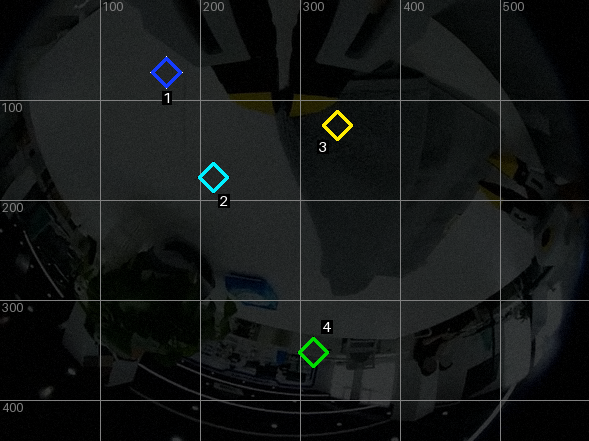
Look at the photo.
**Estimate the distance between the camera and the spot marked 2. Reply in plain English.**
The depth is 24.7 cm.

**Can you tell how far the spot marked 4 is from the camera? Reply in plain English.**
Approximately 205.4 cm.

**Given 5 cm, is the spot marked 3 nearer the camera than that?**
No.

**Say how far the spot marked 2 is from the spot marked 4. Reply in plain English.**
I get 275.9 cm.

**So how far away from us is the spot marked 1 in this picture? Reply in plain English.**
I'd say 14.9 cm.

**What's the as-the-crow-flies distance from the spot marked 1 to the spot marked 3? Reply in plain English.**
19.6 cm or so.

